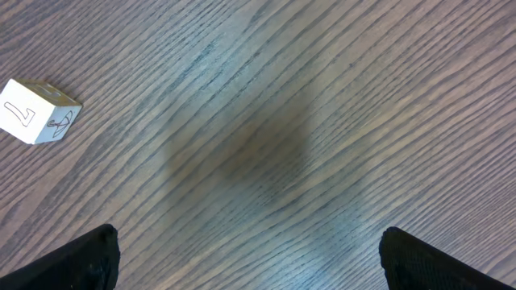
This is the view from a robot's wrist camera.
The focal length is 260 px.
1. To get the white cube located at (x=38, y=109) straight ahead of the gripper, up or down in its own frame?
up
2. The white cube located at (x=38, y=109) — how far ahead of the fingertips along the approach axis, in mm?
81
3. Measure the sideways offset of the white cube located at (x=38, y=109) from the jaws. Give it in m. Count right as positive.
-0.135
